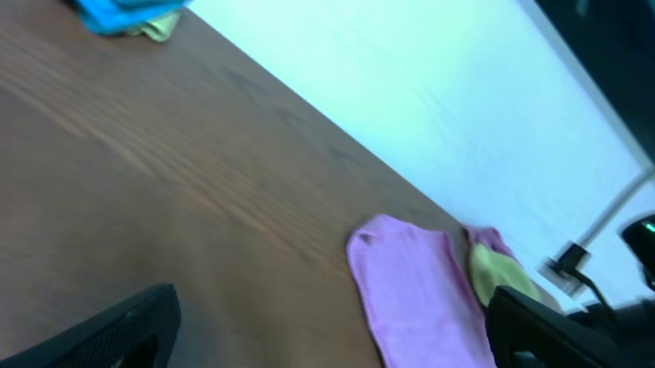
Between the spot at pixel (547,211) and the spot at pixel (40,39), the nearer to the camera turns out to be the spot at pixel (40,39).
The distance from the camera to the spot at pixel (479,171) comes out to 74.0 centimetres.
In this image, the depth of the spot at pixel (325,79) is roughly 62.1 centimetres.
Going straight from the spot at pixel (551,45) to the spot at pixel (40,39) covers 71.7 centimetres.
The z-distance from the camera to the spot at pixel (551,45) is 57.9 centimetres.
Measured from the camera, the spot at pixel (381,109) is 65.5 centimetres away.
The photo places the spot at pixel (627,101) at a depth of 62.9 centimetres.
